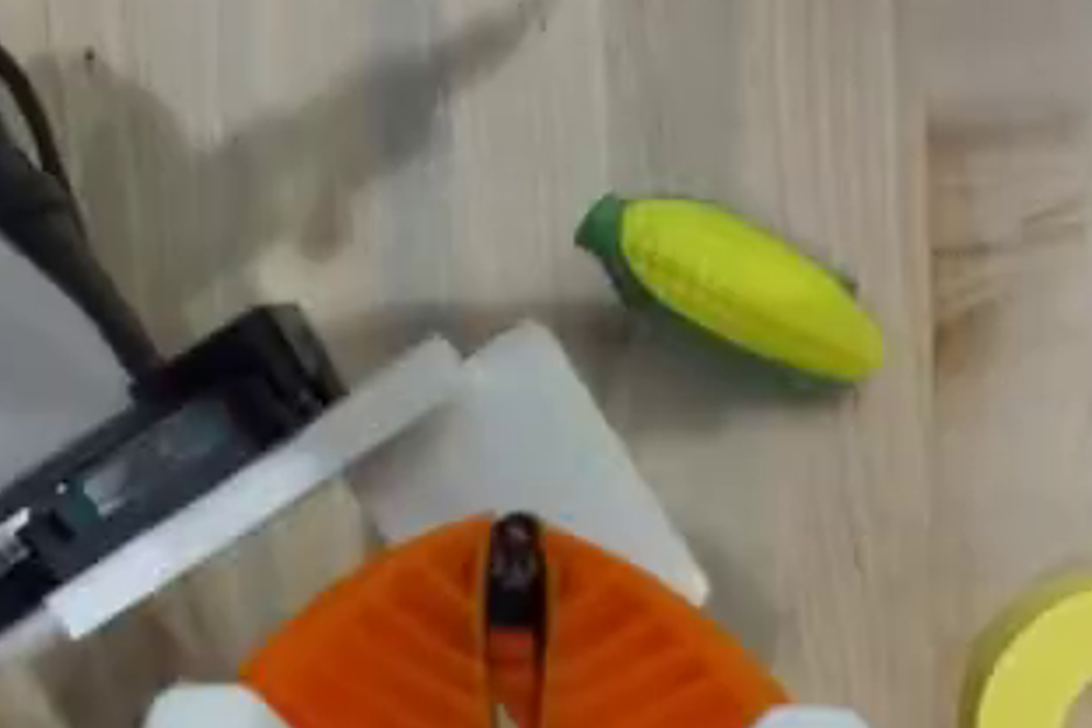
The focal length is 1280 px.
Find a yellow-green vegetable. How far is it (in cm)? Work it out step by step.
Position in the image: (698, 264)
Edges: (588, 216), (879, 344)
Size in the image = √((879 - 588)² + (344 - 216)²) = 318 px
Actual size ≈ 8.9 cm
Depth = focal length · actual size / size in the image = 1280 · 8.9 / 318 = 35.8 cm
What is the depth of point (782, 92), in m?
0.369
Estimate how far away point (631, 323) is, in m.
0.378
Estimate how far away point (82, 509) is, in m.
0.188
